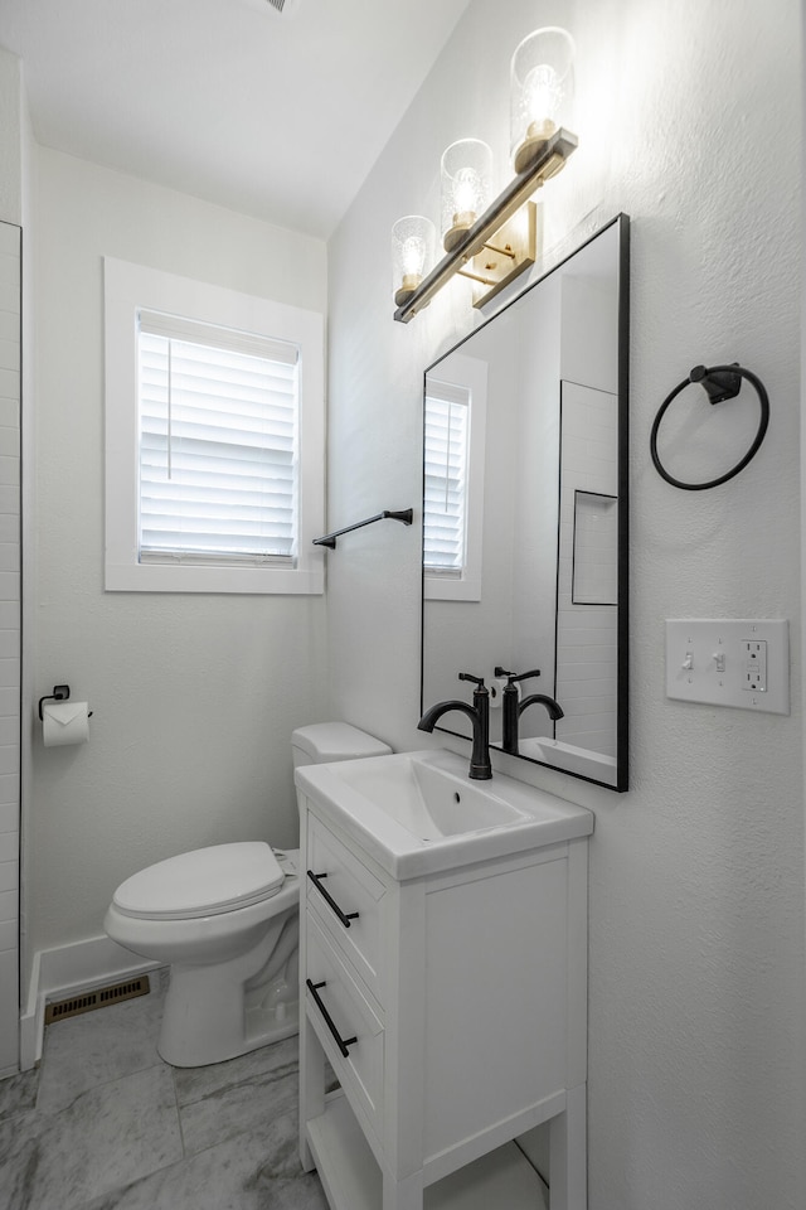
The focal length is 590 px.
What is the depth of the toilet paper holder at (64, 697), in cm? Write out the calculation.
Edge pixels: (38, 714), (92, 711)
True size ~ 17.2 cm
Apparent size = sqrt((92 - 38)**2 + (714 - 711)**2) = 54 px
Depth = focal length * true size / apparent size = 590 * 17.2 / 54 = 187.9 cm
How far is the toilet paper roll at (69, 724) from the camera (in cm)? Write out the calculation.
Edge pixels: (42, 724), (89, 724)
True size ~ 14.4 cm
Apparent size = 89 - 42 = 47 px
Depth = focal length * true size / apparent size = 590 * 14.4 / 47 = 180.8 cm
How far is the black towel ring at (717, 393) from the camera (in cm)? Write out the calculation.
Edge pixels: (701, 364), (701, 493)
True size ~ 17.3 cm
Apparent size = 493 - 364 = 129 px
Depth = focal length * true size / apparent size = 590 * 17.3 / 129 = 79.1 cm
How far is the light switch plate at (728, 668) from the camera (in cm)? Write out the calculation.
Edge pixels: (665, 665), (789, 665)
True size ~ 16.8 cm
Apparent size = 789 - 665 = 124 px
Depth = focal length * true size / apparent size = 590 * 16.8 / 124 = 79.9 cm
